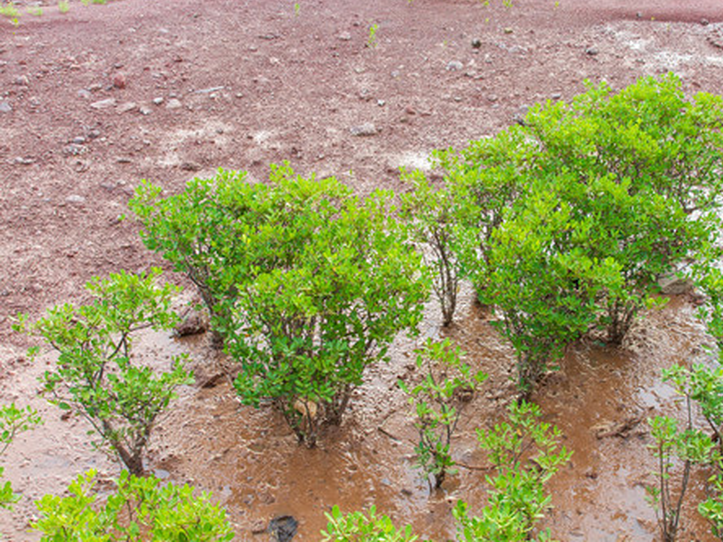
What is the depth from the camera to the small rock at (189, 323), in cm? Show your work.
Edges: (173, 328), (208, 327)
True size across the view ≈ 25.3 cm
Apparent size = √((208 − 173)² + (328 − 327)²) = 35 px
Focal length ≈ 640 px
Distance = focal length × true size / apparent size = 640 × 25.3 / 35 = 462.6 cm
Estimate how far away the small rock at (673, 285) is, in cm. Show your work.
Edges: (659, 285), (692, 285)
True size across the view ≈ 27.2 cm
Apparent size = 692 − 659 = 33 px
Distance = focal length × true size / apparent size = 640 × 27.2 / 33 = 527.5 cm
